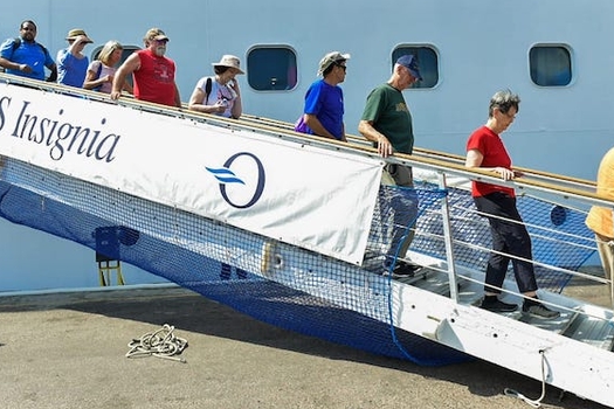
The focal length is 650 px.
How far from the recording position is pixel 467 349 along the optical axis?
13.9ft

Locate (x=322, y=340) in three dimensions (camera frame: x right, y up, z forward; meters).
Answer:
(0.13, -1.12, 5.39)

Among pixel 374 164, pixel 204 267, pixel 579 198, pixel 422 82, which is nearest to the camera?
pixel 579 198

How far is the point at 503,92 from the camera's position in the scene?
4334 millimetres

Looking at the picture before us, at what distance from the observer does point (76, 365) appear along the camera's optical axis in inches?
194

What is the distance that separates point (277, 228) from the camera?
15.5 ft

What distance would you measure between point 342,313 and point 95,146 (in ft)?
8.37

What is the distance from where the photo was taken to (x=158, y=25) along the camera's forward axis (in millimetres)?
7764

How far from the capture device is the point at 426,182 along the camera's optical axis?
5284 mm

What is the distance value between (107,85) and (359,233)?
349 centimetres

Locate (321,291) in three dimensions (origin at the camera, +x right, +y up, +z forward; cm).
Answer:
(10, -62, 470)

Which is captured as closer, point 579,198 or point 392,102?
point 579,198

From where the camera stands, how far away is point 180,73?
7.82 metres

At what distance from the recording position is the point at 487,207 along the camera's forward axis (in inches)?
172

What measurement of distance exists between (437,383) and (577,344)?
3.16 feet

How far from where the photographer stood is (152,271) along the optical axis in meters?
5.74

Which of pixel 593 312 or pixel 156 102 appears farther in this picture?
pixel 156 102

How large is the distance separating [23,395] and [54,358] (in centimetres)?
79

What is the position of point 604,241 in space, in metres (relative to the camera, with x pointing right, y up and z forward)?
(1.84, -0.23, 3.99)

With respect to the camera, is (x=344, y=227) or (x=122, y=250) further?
(x=122, y=250)

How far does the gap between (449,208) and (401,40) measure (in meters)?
4.01

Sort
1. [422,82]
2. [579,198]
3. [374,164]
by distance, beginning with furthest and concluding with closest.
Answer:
[422,82]
[374,164]
[579,198]

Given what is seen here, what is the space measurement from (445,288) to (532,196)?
1.06 m
